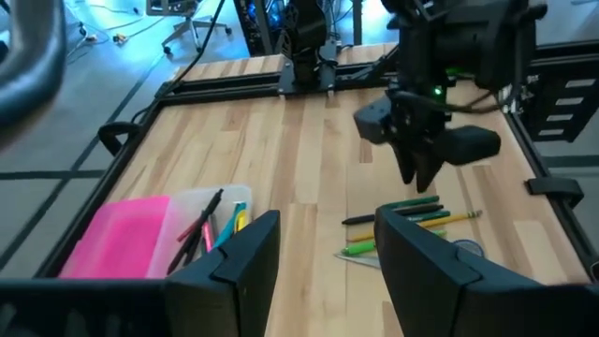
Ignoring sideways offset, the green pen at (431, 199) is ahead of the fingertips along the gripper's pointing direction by 307mm.
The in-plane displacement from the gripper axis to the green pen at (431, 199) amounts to 180mm to the right and 135mm down.
